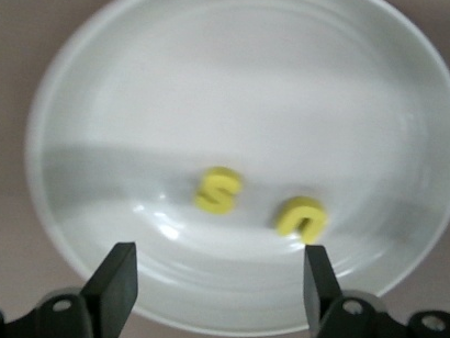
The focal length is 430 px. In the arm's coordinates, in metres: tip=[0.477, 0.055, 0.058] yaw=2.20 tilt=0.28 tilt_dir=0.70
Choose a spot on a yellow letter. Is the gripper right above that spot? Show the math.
Yellow letter: at (220, 186)
Going straight down, the gripper lands at: (225, 190)
Gap right in the image ≈ -0.003 m
Gap up in the image ≈ 0.002 m
Image right, in the arm's axes = (cos(yaw), sin(yaw)) = (cos(2.20), sin(2.20)) = (-0.589, 0.808)
Image up, in the arm's axes = (-sin(yaw), cos(yaw)) = (-0.808, -0.589)
Move = gap right × image right + gap up × image up = -0.003 × (-0.589, 0.808) + 0.002 × (-0.808, -0.589) = (0.000, -0.004) m
Target = tip + move = (0.477, 0.055) + (0.000, -0.004) = (0.477, 0.051) m
Length of the move = √(0.000² + (-0.004)²) = 0.004 m
Lined up (within 0.02 m)? 0.004 < 0.02, so yes
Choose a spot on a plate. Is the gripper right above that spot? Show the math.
Plate: at (273, 72)
Going straight down, the gripper lands at: (225, 190)
Gap right in the image ≈ 0.024 m
Gap up in the image ≈ 0.060 m
Image right, in the arm's axes = (cos(yaw), sin(yaw)) = (cos(2.20), sin(2.20)) = (-0.589, 0.808)
Image up, in the arm's axes = (-sin(yaw), cos(yaw)) = (-0.808, -0.589)
Move = gap right × image right + gap up × image up = 0.024 × (-0.589, 0.808) + 0.060 × (-0.808, -0.589) = (-0.063, -0.016) m
Target = tip + move = (0.477, 0.055) + (-0.063, -0.016) = (0.414, 0.039) m
Length of the move = √((-0.063)² + (-0.016)²) = 0.065 m
Lined up (within 0.02 m)? 0.065 ≥ 0.02, so no
